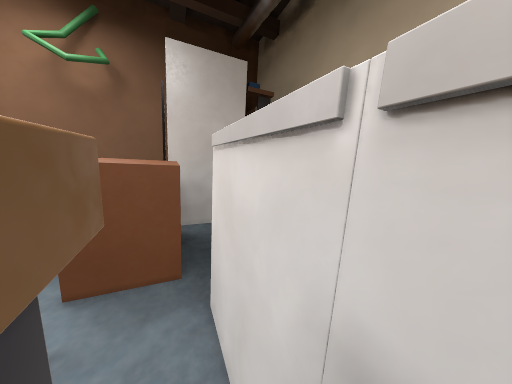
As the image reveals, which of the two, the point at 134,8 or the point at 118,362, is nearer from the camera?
the point at 118,362

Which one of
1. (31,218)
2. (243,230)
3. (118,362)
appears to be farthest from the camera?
(118,362)

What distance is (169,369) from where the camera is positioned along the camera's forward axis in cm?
64.8

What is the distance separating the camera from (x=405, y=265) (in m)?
0.142

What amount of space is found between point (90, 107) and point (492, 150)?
3.316 metres

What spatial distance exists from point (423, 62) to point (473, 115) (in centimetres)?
4.7

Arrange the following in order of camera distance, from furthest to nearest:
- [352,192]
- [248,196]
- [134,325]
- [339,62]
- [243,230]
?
[339,62] → [134,325] → [243,230] → [248,196] → [352,192]

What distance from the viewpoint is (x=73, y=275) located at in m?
0.898

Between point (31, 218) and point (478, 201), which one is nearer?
point (31, 218)

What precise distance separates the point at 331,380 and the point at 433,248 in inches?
8.01

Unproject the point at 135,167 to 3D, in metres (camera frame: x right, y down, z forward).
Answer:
(-0.614, -0.125, 0.924)

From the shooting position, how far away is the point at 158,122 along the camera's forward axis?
2640mm

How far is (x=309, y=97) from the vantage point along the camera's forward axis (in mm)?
222

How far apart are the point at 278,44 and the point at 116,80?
2205 mm

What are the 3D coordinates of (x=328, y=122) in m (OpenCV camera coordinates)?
(0.083, -0.079, 0.207)

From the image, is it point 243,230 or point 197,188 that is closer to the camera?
point 243,230

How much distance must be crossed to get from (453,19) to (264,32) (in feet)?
10.175

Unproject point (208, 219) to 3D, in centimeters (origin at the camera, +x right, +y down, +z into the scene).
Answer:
(-55.2, 32.0, 210.7)

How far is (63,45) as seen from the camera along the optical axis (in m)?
2.116

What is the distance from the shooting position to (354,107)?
179 millimetres

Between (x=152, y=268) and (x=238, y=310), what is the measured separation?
766 mm

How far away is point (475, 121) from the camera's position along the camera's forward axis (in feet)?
0.354

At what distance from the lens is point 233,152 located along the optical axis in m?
0.533
